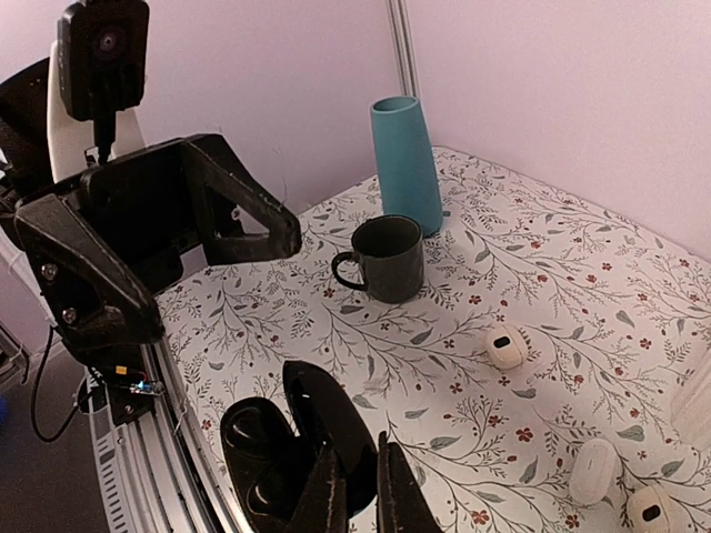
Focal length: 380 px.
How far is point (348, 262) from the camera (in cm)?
59.4
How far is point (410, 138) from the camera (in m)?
0.496
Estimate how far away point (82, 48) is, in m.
0.100
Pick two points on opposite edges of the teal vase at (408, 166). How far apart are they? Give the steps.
Physical span ≈ 8.4 cm
Endpoints: (377, 171), (433, 163)
Span in pixels = √((433 − 377)² + (171 − 163)²) = 57 px
